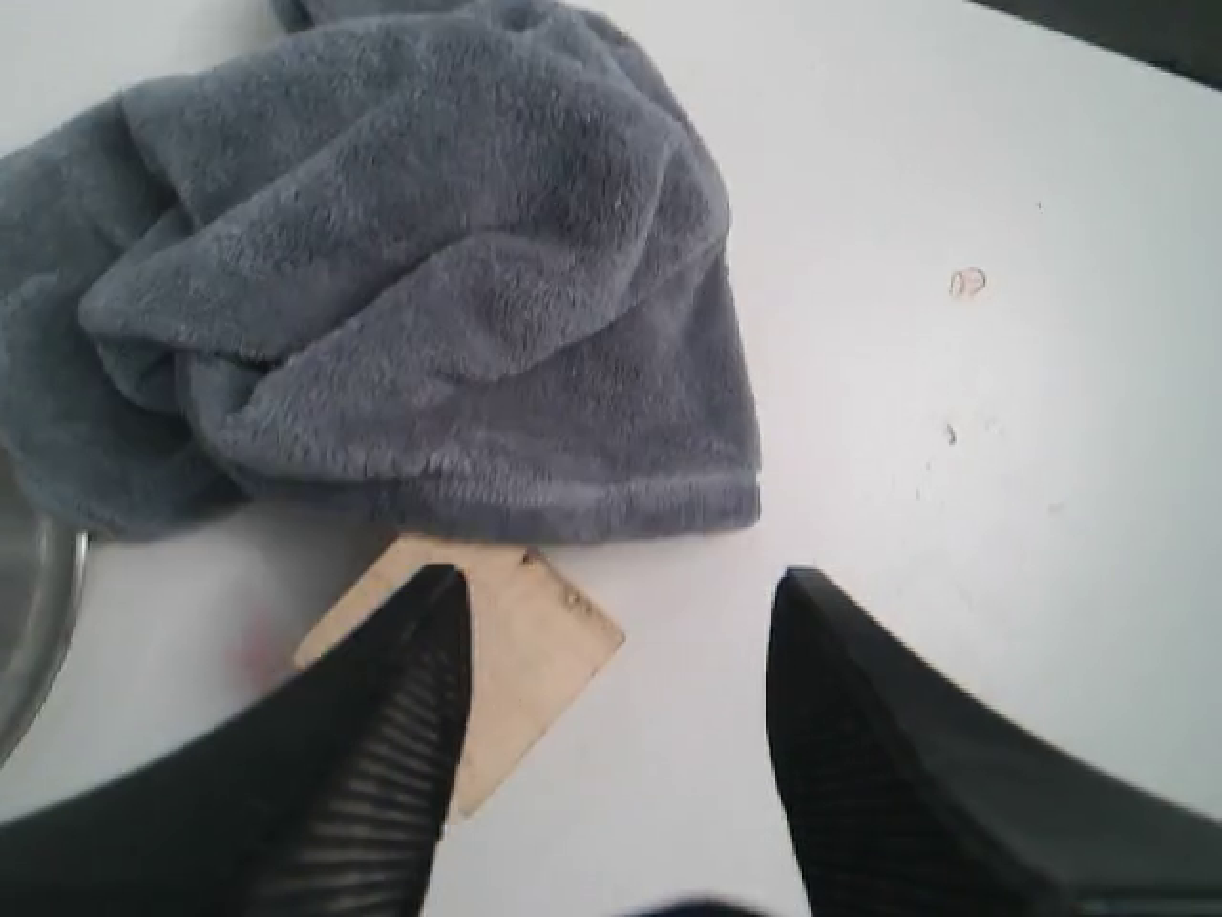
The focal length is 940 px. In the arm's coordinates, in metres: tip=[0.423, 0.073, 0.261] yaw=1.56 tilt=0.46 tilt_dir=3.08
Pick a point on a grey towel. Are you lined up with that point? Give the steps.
Grey towel: pixel (388, 266)
Going straight down, the gripper lands at: (581, 567)
Error right in the image ≈ -0.068 m
Error up in the image ≈ 0.102 m
Image right, in the arm's axes = (cos(yaw), sin(yaw)) = (cos(1.56), sin(1.56)) = (0.011, 1.000)
Image up, in the arm's axes = (-sin(yaw), cos(yaw)) = (-1.000, 0.011)
Move = error right × image right + error up × image up = -0.068 × (0.011, 1.000) + 0.102 × (-1.000, 0.011) = (-0.103, -0.067) m
Target = tip + move = (0.423, 0.073) + (-0.103, -0.067) = (0.320, 0.006) m
Distance to move = √((-0.103)² + (-0.067)²) = 0.123 m
Lined up (within 0.02 m)? 0.123 ≥ 0.02, so no
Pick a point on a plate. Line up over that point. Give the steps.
Plate: pixel (41, 549)
Going straight down, the gripper lands at: (581, 567)
Error right in the image ≈ -0.218 m
Error up in the image ≈ 0.004 m
Image right, in the arm's axes = (cos(yaw), sin(yaw)) = (cos(1.56), sin(1.56)) = (0.011, 1.000)
Image up, in the arm's axes = (-sin(yaw), cos(yaw)) = (-1.000, 0.011)
Move = error right × image right + error up × image up = -0.218 × (0.011, 1.000) + 0.004 × (-1.000, 0.011) = (-0.006, -0.218) m
Target = tip + move = (0.423, 0.073) + (-0.006, -0.218) = (0.417, -0.145) m
Distance to move = √((-0.006)² + (-0.218)²) = 0.218 m
Lined up to begin with (within 0.02 m)? 0.218 ≥ 0.02, so no
